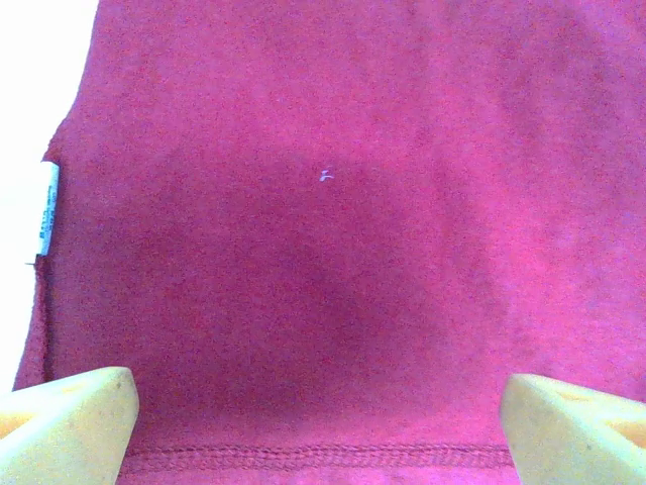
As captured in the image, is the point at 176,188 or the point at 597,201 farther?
the point at 597,201

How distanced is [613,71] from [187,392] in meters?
0.200

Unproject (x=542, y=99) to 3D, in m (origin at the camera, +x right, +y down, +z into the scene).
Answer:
(0.088, -0.057, 0.152)

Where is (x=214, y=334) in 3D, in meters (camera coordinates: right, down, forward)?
(-0.032, 0.028, 0.123)

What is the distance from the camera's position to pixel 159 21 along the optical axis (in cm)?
12.8

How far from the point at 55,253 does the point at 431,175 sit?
12.4 centimetres

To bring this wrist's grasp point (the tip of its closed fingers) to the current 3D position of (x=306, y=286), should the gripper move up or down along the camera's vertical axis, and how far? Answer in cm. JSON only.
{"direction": "up", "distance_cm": 2.1}

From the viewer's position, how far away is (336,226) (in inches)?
5.23

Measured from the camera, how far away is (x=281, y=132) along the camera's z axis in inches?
5.21

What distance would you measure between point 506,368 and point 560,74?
115mm

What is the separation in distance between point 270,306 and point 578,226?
4.74 inches

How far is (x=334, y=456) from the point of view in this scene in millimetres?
129

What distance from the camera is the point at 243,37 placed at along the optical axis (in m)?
0.133

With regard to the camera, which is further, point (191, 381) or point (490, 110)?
point (490, 110)

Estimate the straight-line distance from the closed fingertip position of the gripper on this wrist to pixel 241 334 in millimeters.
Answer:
40

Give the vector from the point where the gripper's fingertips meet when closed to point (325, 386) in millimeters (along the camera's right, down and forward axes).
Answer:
(2, 11, 35)

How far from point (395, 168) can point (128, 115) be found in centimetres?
8.9

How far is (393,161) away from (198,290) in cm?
7.8

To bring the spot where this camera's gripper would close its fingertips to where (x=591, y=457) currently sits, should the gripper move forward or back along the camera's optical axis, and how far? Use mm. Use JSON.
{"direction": "back", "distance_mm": 28}

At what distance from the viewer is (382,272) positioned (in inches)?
5.31

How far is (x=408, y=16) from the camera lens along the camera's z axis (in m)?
0.144

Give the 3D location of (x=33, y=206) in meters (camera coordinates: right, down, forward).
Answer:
(-0.084, -0.012, 0.117)

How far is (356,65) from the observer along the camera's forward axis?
13.9cm

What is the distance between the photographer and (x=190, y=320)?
12.3 cm
